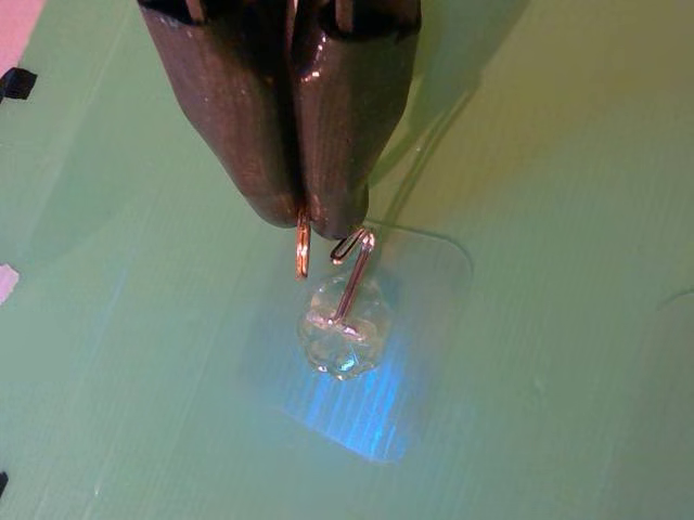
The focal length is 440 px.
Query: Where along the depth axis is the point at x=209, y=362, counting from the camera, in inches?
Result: 5
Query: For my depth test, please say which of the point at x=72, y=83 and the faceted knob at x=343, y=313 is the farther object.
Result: point at x=72, y=83
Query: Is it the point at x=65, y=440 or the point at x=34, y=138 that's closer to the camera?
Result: point at x=65, y=440
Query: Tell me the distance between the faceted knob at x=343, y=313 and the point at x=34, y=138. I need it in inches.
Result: 8
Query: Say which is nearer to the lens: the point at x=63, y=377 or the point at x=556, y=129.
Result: point at x=556, y=129
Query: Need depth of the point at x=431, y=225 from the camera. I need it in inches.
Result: 4
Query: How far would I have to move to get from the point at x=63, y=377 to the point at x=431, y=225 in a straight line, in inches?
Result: 6
